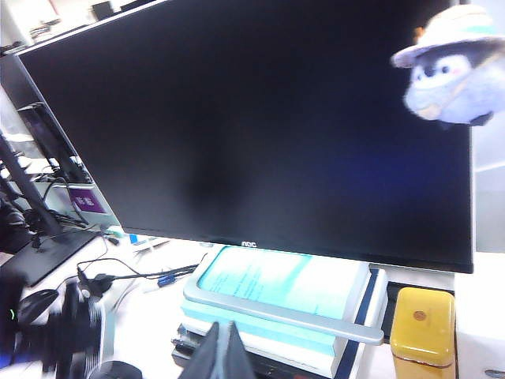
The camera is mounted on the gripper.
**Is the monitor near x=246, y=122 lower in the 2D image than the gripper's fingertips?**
no

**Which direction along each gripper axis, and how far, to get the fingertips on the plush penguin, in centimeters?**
right 12.2; up 3.6; forward 15.9

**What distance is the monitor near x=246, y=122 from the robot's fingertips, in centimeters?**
29.6

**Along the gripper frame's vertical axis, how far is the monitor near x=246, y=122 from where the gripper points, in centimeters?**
down 5.5

